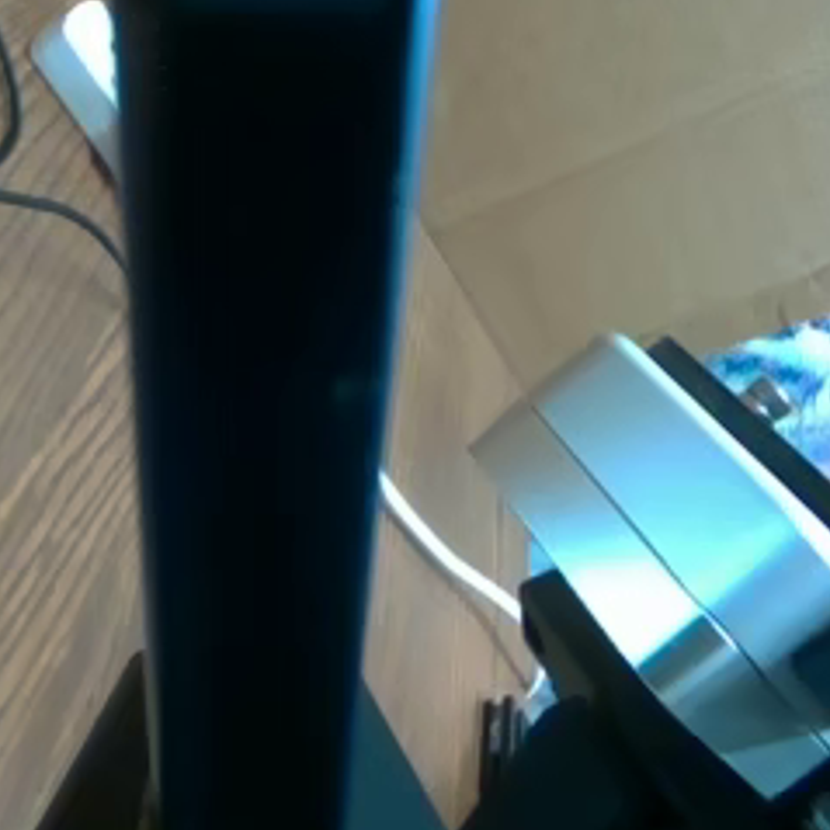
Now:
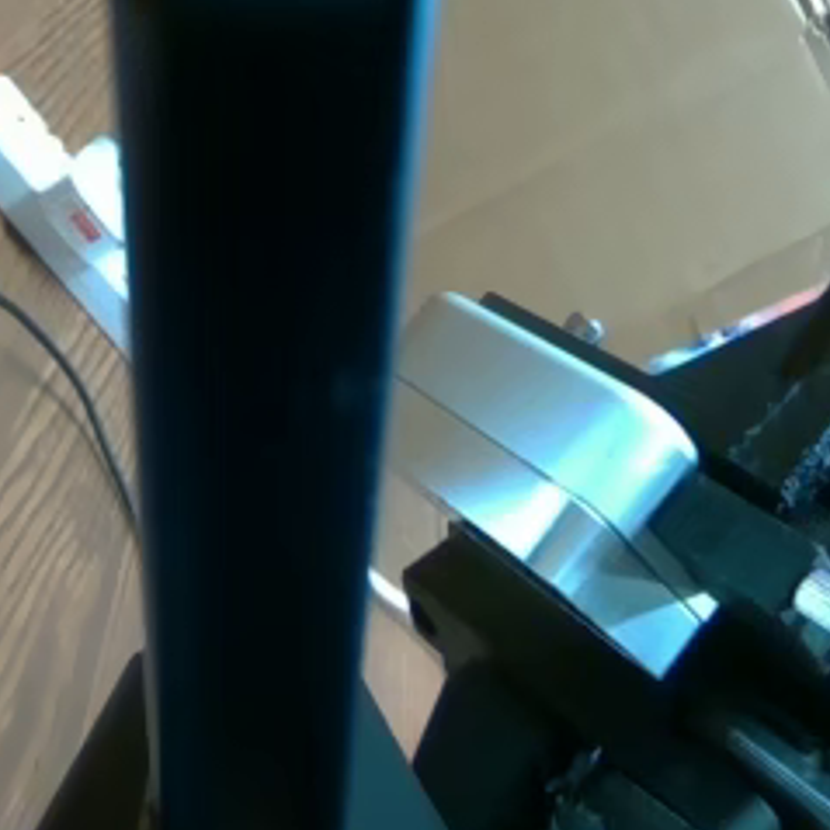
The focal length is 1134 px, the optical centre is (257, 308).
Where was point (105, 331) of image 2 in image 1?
hidden
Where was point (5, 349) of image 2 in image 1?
[87, 275]
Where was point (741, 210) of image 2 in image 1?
out of view
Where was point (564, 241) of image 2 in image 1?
[655, 215]
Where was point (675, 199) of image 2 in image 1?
[777, 181]
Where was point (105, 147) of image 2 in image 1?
hidden
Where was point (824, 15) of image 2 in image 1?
out of view
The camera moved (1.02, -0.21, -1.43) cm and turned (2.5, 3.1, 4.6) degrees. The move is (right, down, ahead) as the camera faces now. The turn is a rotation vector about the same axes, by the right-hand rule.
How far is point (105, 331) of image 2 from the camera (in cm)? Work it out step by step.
Match in image 1: hidden, so can't triangulate
Estimated depth ≈ 60.2 cm
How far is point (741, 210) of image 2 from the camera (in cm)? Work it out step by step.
Match in image 1: out of view, so can't triangulate
Estimated depth ≈ 96.7 cm
